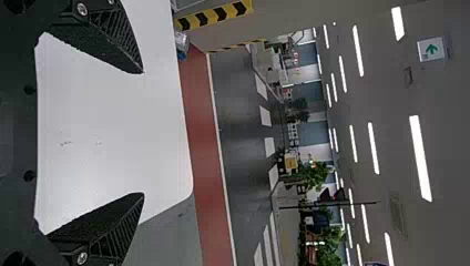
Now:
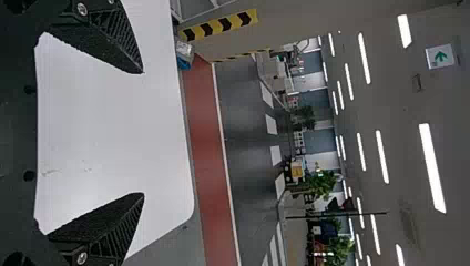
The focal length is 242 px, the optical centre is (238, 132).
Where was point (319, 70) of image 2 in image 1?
[314, 62]
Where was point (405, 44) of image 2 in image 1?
[397, 37]
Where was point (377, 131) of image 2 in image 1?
[369, 122]
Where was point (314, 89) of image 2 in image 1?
[308, 81]
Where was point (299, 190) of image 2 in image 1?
[292, 181]
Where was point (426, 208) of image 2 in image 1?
[413, 198]
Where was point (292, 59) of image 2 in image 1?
[286, 51]
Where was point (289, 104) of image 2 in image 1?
[284, 96]
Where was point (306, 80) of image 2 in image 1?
[300, 72]
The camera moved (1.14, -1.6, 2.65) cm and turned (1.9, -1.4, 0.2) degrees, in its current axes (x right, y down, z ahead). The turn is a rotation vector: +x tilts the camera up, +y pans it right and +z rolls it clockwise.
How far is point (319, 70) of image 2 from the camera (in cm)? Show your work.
Match in image 1: (314, 62)
Lens distortion: small
Corrected for the turn = (314, 62) rotated by (-1.9, 1.4, -0.2) degrees = (320, 70)
Disparity in x = 320 - 319 = 1 px, too small to triangulate
Depth by eye ≈ 1083.9 cm
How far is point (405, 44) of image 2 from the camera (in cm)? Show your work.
Match in image 1: (397, 37)
Lens distortion: small
Corrected for the turn = (397, 37) rotated by (-1.9, 1.4, -0.2) degrees = (403, 44)
Disparity in x = 403 - 405 = -2 px, too small to triangulate
Depth by eye ≈ 359.6 cm
